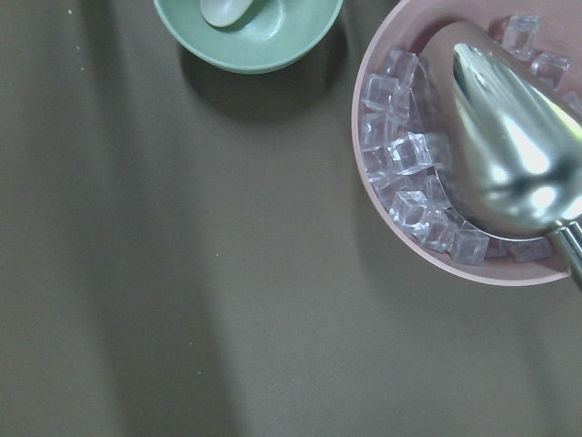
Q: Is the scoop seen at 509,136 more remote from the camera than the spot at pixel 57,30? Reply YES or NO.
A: NO.
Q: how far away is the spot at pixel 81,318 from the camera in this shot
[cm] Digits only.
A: 33.9
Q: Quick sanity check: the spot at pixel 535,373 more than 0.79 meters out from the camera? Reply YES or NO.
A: NO.
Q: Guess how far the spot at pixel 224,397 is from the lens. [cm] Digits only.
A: 34.3
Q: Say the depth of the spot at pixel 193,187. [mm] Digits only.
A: 342
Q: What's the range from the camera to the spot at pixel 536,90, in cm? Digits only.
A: 26.1
